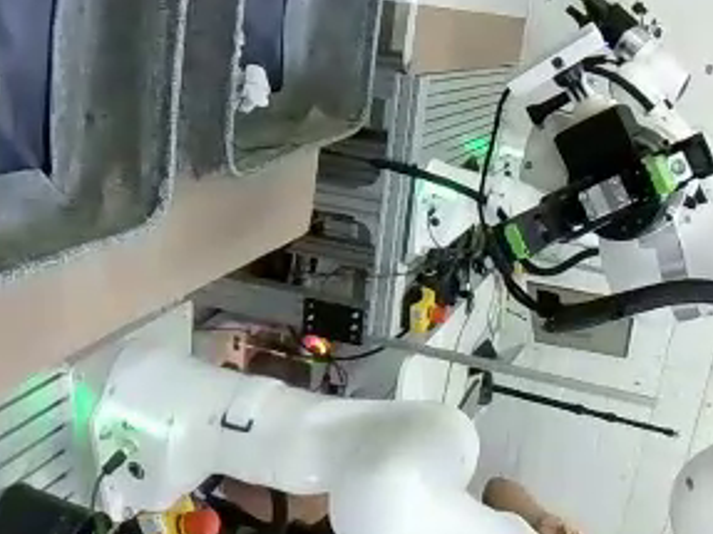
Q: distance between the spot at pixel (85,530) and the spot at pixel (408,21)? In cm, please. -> Just about 128.5 cm.
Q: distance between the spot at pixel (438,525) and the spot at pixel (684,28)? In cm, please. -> Just about 291.7 cm.
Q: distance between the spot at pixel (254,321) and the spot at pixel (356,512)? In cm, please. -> Just about 155.6 cm.
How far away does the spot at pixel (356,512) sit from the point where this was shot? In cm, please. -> Its depth is about 80.7 cm.
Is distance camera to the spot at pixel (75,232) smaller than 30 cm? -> Nope.
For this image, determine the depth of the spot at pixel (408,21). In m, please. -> It's about 1.805 m away.
